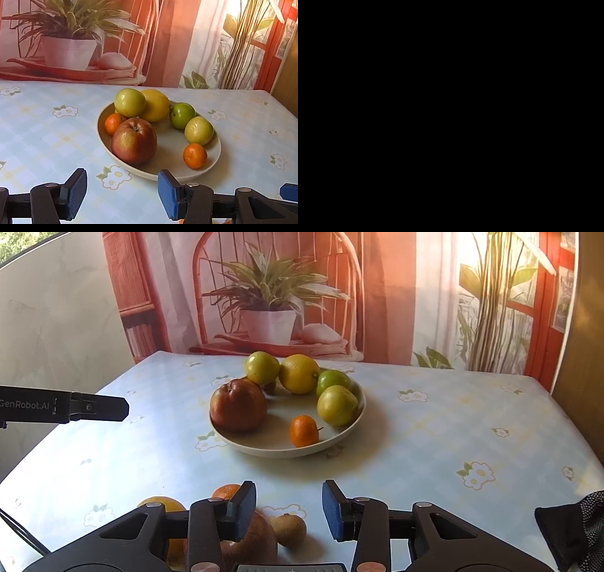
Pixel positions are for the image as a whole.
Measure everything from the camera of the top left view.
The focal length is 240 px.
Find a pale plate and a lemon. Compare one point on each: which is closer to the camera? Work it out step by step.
Pale plate: at (213, 156), depth ≈ 33.4 cm
Lemon: at (155, 105), depth ≈ 38.1 cm
Comparison: 33.4 < 38.1
Closer to the camera: pale plate
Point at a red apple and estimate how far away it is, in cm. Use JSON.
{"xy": [133, 144], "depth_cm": 29.0}
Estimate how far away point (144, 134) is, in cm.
29.7
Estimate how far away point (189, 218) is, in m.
0.074
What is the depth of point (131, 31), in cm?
56.5
